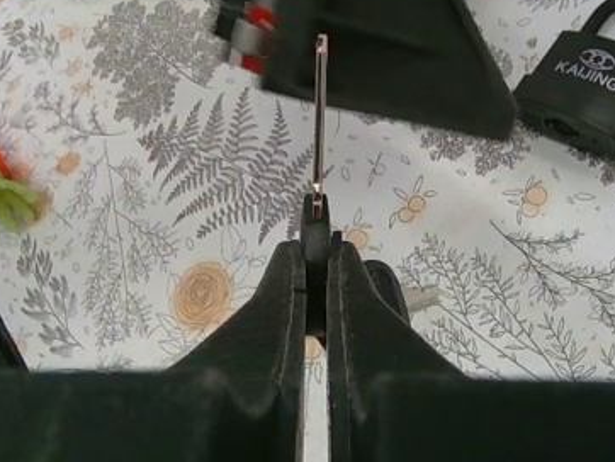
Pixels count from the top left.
The surface at (x=286, y=379) is how far from the camera?
(A) 0.17 metres
(B) 0.11 metres
(C) 0.08 metres
C

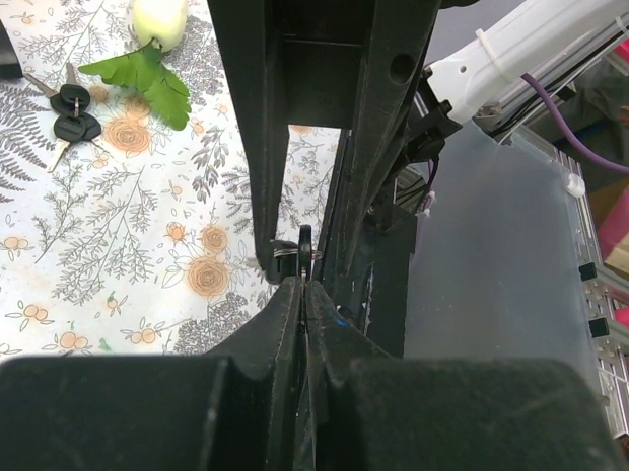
The surface at (x=73, y=34) is how far from the camera?
(A) 0.43 metres
(B) 0.20 metres
(C) 0.92 metres
(D) 1.98 metres
A

